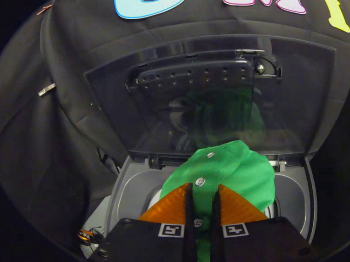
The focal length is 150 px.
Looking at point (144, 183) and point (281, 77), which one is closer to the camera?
point (281, 77)

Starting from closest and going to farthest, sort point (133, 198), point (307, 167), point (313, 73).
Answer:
point (313, 73), point (307, 167), point (133, 198)

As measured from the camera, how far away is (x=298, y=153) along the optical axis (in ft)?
0.645

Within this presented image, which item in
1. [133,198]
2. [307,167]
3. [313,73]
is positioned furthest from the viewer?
[133,198]

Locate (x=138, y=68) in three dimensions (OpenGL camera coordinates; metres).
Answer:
(-0.050, 0.090, -0.173)

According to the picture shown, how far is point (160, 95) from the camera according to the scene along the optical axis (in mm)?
192

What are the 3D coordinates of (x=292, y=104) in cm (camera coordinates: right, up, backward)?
(14.8, 3.9, -14.8)

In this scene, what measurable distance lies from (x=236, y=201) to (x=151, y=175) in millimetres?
232

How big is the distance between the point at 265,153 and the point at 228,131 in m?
0.088

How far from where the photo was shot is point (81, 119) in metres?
0.727

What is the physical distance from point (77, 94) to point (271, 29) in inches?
35.68

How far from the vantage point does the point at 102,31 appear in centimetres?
40.4

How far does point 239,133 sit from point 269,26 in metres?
0.478

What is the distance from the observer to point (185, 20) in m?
0.364

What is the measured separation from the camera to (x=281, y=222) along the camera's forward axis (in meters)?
0.053

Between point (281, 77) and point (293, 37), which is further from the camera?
point (293, 37)

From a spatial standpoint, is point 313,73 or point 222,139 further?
point 222,139

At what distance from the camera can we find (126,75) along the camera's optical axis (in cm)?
18.5

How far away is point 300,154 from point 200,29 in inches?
19.60

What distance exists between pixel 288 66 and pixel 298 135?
0.423ft

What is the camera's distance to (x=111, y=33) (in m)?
0.415

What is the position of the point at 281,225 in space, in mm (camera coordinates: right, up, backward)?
(53, -61, -50)

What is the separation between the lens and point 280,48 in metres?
0.106
